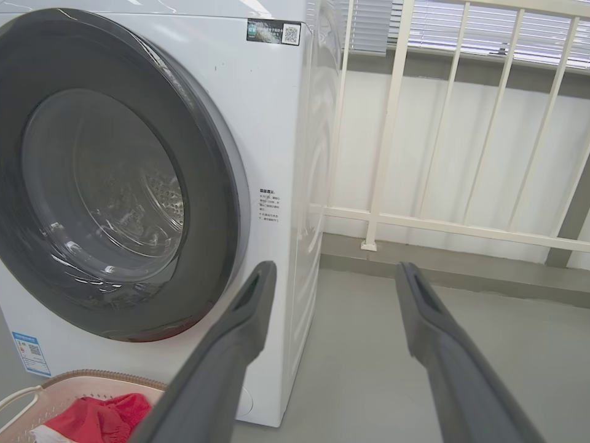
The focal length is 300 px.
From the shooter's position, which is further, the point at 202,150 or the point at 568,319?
the point at 568,319

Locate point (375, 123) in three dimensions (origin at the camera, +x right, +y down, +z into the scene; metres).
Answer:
(0.340, -0.418, 1.298)

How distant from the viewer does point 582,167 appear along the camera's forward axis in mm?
1095

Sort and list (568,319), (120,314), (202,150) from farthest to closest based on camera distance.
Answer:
(568,319), (120,314), (202,150)

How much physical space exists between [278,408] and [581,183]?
1.529 metres

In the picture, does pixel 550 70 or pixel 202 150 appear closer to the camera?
pixel 202 150

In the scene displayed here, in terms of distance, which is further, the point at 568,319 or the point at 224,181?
the point at 568,319

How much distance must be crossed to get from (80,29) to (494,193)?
4.703ft

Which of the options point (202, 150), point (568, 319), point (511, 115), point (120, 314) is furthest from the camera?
point (511, 115)

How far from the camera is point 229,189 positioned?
0.399m

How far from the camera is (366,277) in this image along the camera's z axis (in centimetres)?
125.0

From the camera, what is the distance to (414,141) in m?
1.296

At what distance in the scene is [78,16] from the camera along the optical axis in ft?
1.253

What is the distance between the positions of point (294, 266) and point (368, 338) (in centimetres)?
52.5

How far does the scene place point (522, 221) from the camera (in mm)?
1303

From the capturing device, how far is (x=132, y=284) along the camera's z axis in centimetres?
53.8

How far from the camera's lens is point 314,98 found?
469 mm

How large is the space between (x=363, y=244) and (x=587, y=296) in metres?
0.941

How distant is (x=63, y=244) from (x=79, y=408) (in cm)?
27.9

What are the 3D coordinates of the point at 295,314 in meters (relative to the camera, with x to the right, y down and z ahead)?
(-0.001, 0.182, 0.588)

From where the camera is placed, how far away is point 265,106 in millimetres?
410

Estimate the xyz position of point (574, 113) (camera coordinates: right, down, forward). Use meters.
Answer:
(1.158, -0.455, 1.153)

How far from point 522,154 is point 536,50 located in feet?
1.265
